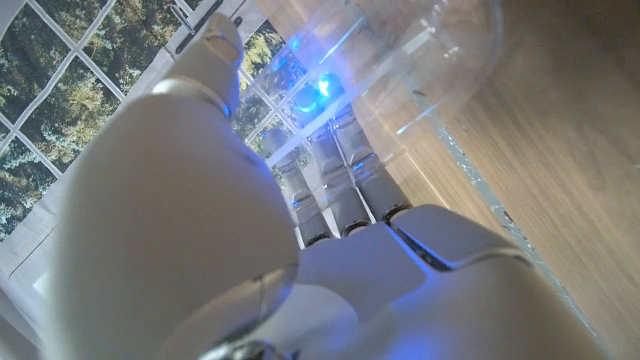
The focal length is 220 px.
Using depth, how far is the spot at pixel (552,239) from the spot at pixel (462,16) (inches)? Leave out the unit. 5.7
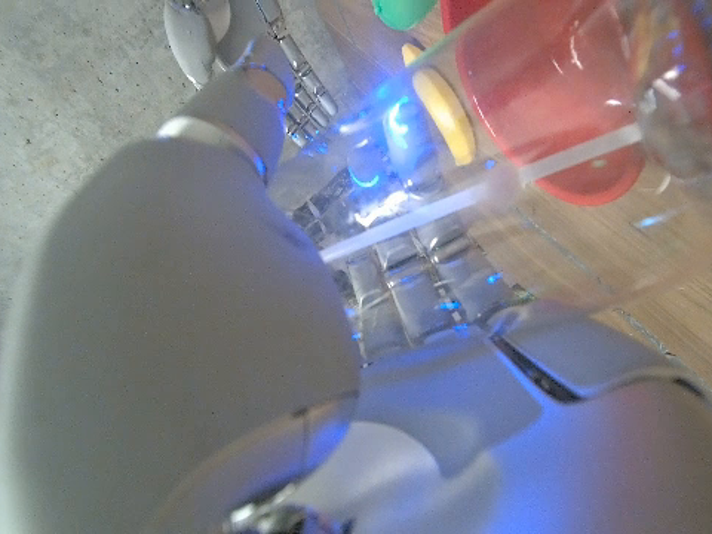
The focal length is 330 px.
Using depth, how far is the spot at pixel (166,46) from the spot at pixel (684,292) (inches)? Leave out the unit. 41.0
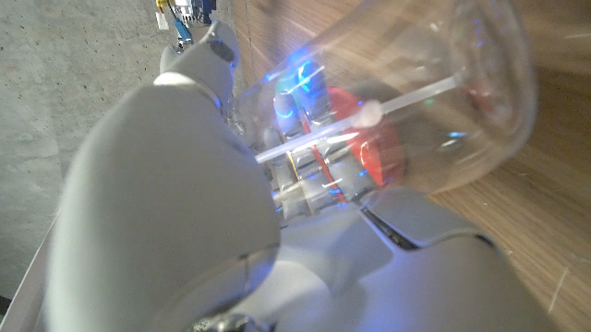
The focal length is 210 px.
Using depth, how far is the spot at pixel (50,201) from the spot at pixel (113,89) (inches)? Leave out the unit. 23.6
